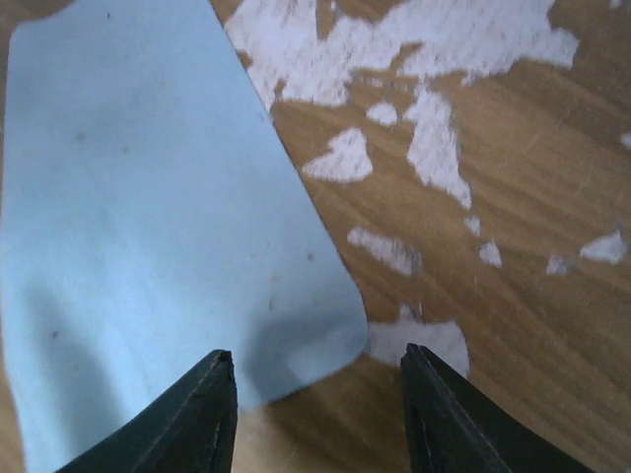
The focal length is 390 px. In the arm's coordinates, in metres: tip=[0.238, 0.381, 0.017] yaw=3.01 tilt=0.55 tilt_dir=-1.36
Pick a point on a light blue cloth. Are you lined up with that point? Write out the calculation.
Light blue cloth: pixel (165, 240)
Going straight down, the gripper lands at: (323, 364)
Offset right in the picture ≈ -0.046 m
Offset up in the picture ≈ 0.033 m
Picture right, in the arm's axes = (cos(yaw), sin(yaw)) = (cos(3.01), sin(3.01)) = (-0.991, 0.131)
Picture up, in the arm's axes = (-sin(yaw), cos(yaw)) = (-0.131, -0.991)
Move = offset right · picture right + offset up · picture up = -0.046 · (-0.991, 0.131) + 0.033 · (-0.131, -0.991) = (0.041, -0.039) m
New position = tip + move = (0.238, 0.381) + (0.041, -0.039) = (0.279, 0.342) m
Length of the move = √(0.041² + (-0.039)²) = 0.057 m
Lined up (within 0.02 m)? 0.057 ≥ 0.02, so no
